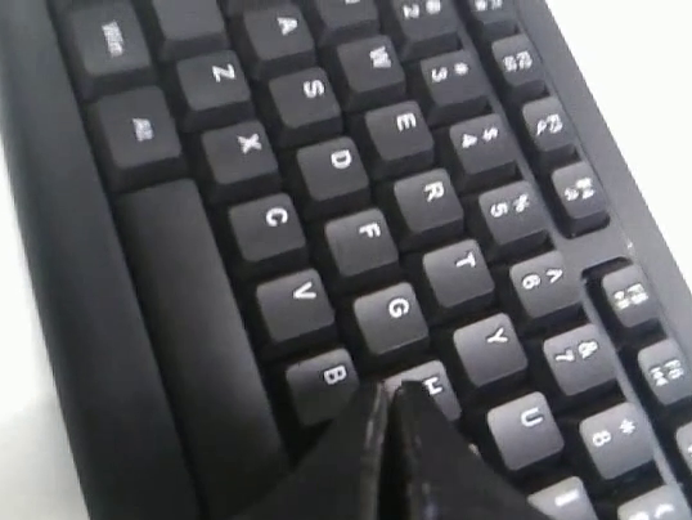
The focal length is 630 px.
Prompt: What distance is the keyboard at column 287, row 202 from the camera at?
Response: Roughly 14.5 centimetres.

Prompt: lateral offset of the keyboard at column 287, row 202 from the gripper fingers?
Response: Left by 2.2 centimetres.

